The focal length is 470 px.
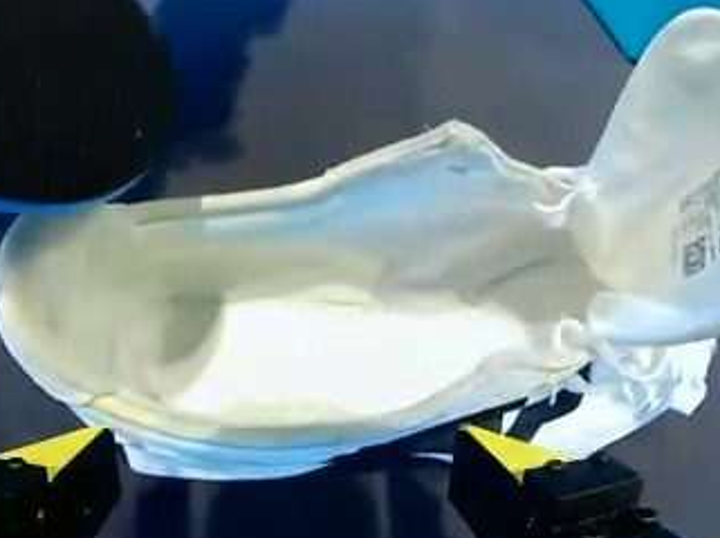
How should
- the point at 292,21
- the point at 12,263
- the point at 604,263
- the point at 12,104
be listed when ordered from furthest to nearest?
the point at 292,21 → the point at 604,263 → the point at 12,263 → the point at 12,104

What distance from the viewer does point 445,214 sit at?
138 millimetres

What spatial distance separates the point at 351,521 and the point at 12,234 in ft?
0.54

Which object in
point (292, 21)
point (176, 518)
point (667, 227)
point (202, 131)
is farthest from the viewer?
point (292, 21)

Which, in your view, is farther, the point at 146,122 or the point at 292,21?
the point at 292,21

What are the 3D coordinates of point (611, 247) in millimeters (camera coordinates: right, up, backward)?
(79, 6, -134)

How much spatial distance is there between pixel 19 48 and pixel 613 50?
413 millimetres

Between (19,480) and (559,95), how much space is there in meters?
0.34

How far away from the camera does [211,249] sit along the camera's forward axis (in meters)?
0.14

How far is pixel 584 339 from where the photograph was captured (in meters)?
0.11

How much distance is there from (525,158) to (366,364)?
0.16 m

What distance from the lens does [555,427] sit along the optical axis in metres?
0.15

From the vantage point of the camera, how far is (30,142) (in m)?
0.06

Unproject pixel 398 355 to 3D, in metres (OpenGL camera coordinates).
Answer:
(0.016, -0.035, -0.189)

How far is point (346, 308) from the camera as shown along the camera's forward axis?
0.18 meters

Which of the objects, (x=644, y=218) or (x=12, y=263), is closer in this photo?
(x=12, y=263)

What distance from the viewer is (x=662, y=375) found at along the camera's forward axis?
0.439 ft

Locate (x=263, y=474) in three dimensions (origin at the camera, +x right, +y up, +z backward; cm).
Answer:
(-3.6, -8.2, -17.3)

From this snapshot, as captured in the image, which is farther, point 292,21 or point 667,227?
point 292,21

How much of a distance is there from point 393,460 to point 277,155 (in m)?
0.16

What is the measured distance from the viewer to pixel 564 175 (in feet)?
0.42

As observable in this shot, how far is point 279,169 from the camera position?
0.781 feet

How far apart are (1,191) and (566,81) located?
341mm
